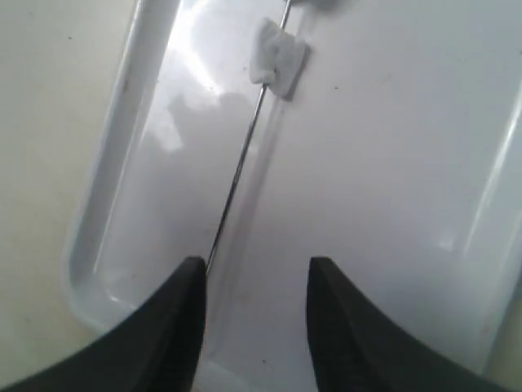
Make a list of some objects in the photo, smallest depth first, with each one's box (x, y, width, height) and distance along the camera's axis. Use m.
white plastic tray: [64, 0, 458, 392]; 0.164 m
white foam piece: [250, 18, 57, 80]; 0.183 m

